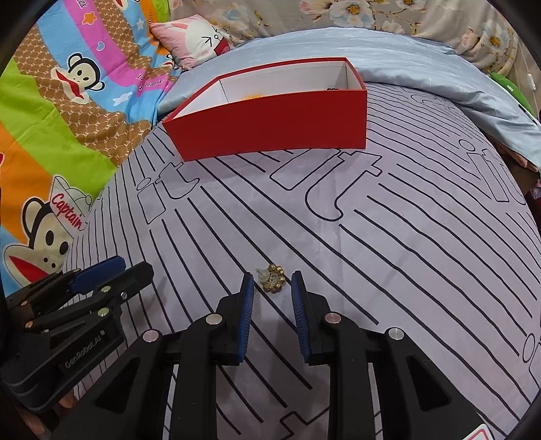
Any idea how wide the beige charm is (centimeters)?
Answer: 1.7
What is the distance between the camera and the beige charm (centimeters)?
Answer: 13.7
